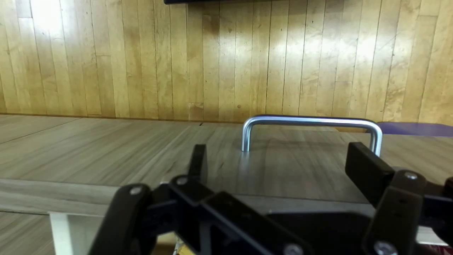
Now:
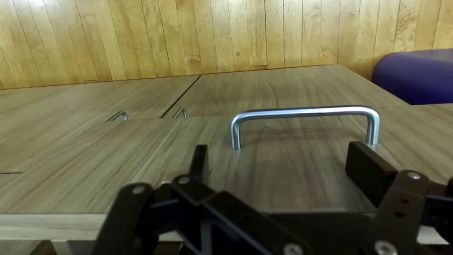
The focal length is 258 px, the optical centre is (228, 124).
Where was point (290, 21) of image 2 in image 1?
[290, 82]
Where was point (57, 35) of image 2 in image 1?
[70, 70]
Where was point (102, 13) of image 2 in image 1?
[117, 55]
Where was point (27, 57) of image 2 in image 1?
[36, 86]
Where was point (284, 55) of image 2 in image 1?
[281, 112]
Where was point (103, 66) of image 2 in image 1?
[109, 103]
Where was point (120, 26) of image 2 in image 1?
[132, 68]
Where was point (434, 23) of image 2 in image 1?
[419, 99]
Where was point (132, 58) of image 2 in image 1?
[138, 99]
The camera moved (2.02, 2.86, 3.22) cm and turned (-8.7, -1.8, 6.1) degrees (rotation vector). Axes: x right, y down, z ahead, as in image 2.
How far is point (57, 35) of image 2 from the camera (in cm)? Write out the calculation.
Match in image 1: (70, 70)
Lens distortion: small
With the camera's turn undone = (70, 70) rotated by (8.7, 1.8, -6.1) degrees = (68, 46)
Disparity in x = 68 - 57 = 11 px
Pixels from centre = 68 - 228 = -160 px
Depth = (focal length * move right - pixels from centre * move ahead) / disparity = (258 * 2.02 - (-160) * 3.22) / 11 = (521.16 - (-515.2)) / 11 = 1036.36 / 11 = 94.2 cm
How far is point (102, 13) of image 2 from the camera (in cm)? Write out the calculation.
Match in image 1: (117, 55)
Lens distortion: small
With the camera's turn undone = (117, 55) rotated by (8.7, 1.8, -6.1) degrees = (112, 25)
Disparity in y = 25 - 13 = 12 px
Pixels from centre = 25 - 124 = -99 px
Depth = (focal length * move down - pixels from centre * move ahead) / disparity = (258 * 2.86 - (-99) * 3.22) / 12 = (737.88 - (-318.78)) / 12 = 1056.66 / 12 = 88.1 cm
